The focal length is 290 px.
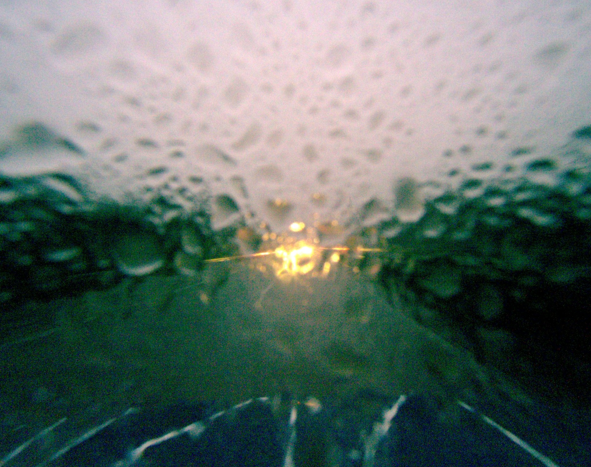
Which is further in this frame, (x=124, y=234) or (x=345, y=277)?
(x=124, y=234)

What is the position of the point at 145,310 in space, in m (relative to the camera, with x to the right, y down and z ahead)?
(-4.40, 2.28, 8.57)

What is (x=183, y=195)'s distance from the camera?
63.1m

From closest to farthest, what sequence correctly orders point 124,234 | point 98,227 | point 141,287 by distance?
point 141,287
point 124,234
point 98,227

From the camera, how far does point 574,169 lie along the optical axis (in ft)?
117

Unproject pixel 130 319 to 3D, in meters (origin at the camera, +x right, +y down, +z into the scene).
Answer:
(-4.22, 2.21, 7.46)

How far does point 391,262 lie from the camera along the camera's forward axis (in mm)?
13746

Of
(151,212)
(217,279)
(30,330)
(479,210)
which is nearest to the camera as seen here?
(30,330)

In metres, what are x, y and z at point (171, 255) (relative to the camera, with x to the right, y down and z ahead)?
(-24.08, 4.35, 57.43)

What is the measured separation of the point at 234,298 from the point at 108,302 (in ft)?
14.5

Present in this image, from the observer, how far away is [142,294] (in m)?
12.0

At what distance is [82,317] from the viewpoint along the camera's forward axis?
799 cm

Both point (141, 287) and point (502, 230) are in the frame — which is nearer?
point (141, 287)

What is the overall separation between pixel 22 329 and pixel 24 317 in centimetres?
175

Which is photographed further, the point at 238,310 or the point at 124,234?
the point at 124,234

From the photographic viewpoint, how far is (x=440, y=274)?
8.17 metres

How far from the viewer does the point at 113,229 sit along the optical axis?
47.6 metres

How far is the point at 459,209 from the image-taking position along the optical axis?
211ft

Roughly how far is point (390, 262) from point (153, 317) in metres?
9.93

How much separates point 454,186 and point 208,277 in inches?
2491

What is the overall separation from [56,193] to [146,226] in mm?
16788

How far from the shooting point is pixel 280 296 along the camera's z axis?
966 cm

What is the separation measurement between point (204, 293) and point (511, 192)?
5900 cm
